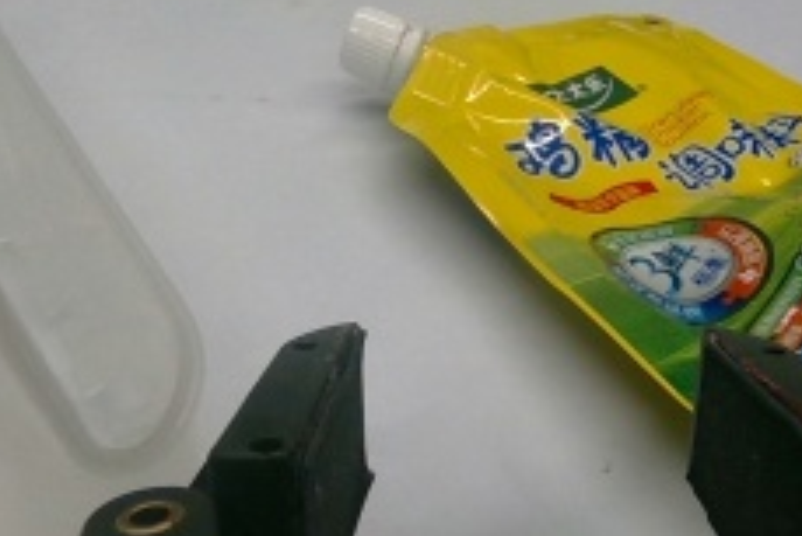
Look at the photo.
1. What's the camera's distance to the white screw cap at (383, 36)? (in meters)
0.214 m
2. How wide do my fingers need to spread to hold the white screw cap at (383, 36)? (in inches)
0.8 in
